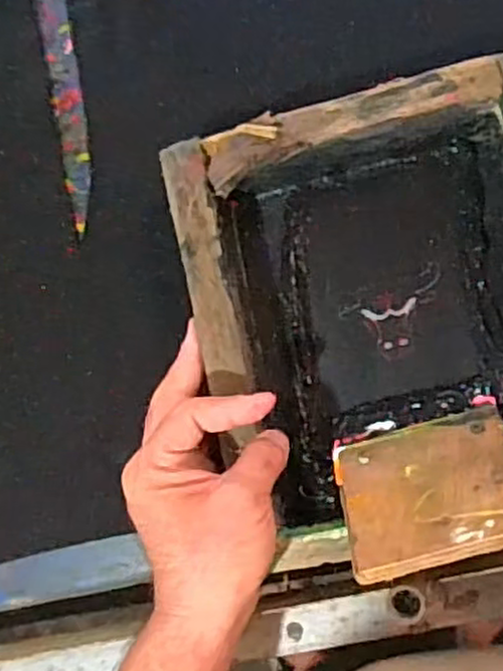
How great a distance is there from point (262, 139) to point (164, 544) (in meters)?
0.246

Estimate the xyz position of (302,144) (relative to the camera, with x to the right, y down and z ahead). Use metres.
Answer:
(0.031, -0.114, 0.450)

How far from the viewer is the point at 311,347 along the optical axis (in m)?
0.472

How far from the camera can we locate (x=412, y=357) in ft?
1.513

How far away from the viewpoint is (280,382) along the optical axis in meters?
0.469

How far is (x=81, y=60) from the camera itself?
0.550 meters

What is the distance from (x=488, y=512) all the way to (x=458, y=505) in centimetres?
1.7

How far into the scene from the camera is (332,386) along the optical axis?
466 millimetres

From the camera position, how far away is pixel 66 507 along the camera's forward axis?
567 millimetres

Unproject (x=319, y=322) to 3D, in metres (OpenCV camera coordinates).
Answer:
(0.044, -0.008, 0.474)

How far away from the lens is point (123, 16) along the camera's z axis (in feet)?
1.805

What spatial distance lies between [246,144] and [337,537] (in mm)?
243

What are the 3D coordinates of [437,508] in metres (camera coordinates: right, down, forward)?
(0.101, 0.094, 0.382)

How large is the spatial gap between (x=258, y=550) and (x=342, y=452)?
0.084m

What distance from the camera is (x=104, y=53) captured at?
0.551 metres

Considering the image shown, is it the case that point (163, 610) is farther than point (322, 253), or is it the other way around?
point (322, 253)

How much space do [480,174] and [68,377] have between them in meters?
0.332

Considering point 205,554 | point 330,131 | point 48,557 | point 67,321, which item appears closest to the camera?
point 205,554

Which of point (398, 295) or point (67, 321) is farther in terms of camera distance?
point (67, 321)

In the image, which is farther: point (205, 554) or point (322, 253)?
point (322, 253)

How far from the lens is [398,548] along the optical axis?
37.2 centimetres

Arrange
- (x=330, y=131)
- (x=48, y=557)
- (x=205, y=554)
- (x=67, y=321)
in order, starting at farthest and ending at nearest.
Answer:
(x=67, y=321) → (x=48, y=557) → (x=330, y=131) → (x=205, y=554)

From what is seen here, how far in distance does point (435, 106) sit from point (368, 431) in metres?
0.195
